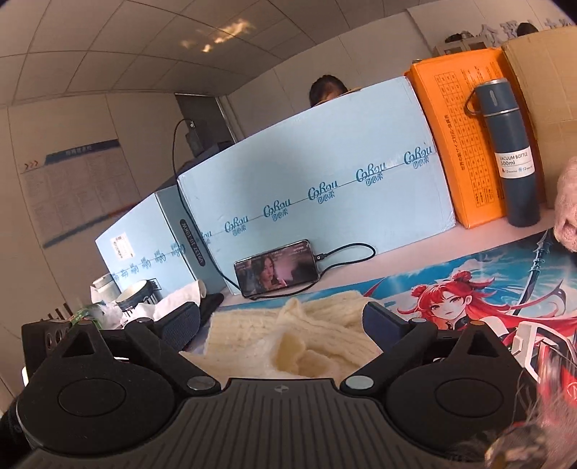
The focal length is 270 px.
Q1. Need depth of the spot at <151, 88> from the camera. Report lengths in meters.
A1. 2.767 m

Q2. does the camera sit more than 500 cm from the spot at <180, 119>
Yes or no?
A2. no

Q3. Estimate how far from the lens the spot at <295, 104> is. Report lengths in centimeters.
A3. 360.5 cm

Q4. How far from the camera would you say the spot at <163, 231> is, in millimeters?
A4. 560 mm

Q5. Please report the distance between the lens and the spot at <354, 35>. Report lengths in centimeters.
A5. 285.8 cm

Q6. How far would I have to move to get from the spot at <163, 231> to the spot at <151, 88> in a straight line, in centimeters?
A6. 323.2 cm

